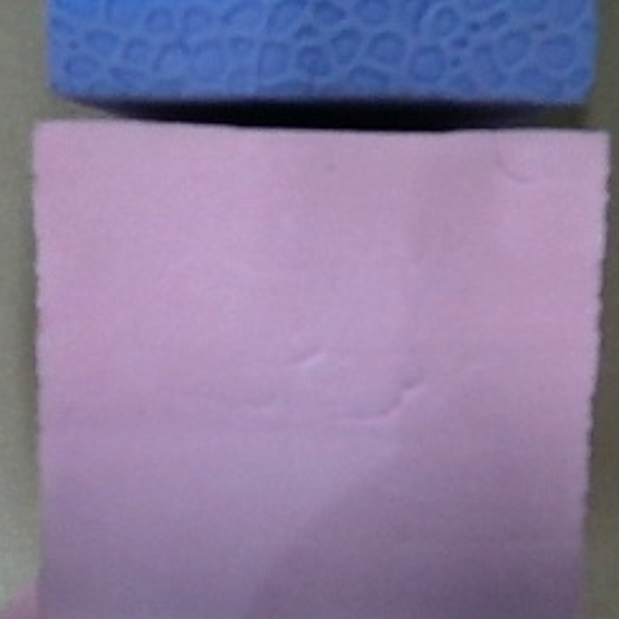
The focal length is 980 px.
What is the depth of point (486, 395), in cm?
10.9
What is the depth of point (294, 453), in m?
0.109
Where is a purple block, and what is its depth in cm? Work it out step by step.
Location: (319, 382)
Opposite edges: (41, 379), (591, 392)
Size in pixels = √((591 - 41)² + (392 - 379)²) = 550 px
True size ≈ 6.1 cm
Depth = focal length × true size / size in pixels = 980 × 6.1 / 550 = 10.9 cm
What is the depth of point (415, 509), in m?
0.110
